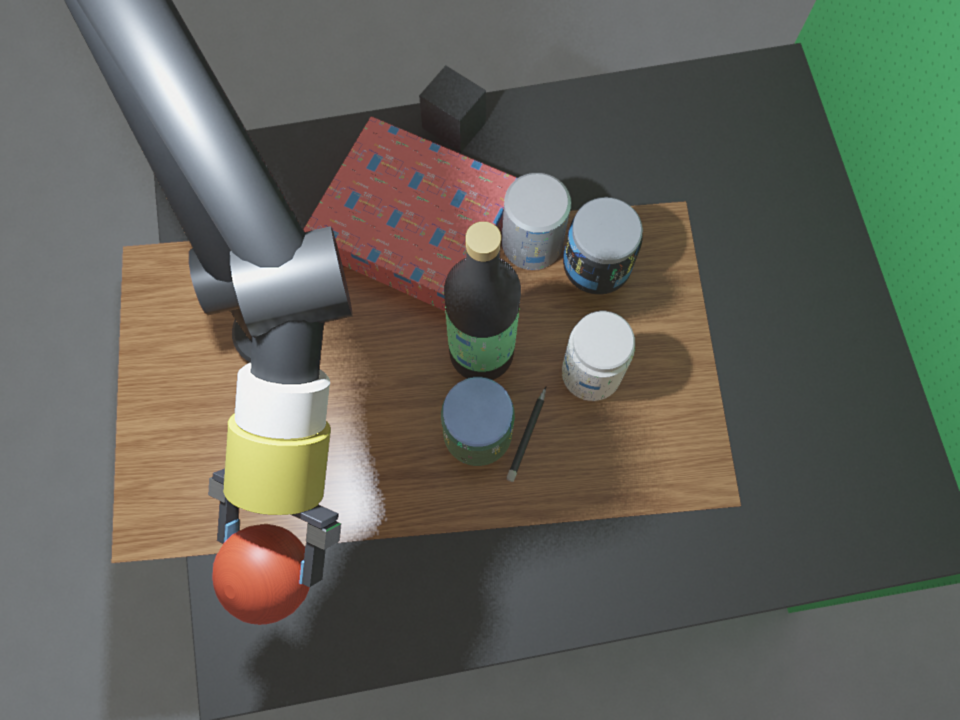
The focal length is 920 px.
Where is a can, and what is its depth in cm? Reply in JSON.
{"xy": [535, 220], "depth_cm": 101.3}
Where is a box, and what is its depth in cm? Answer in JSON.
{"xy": [453, 108], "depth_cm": 110.3}
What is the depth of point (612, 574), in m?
1.001
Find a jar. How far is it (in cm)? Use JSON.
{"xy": [598, 355], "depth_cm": 95.6}
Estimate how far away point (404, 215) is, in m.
1.078
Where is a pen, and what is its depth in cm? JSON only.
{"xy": [526, 437], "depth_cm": 103.9}
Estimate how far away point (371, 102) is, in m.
1.986
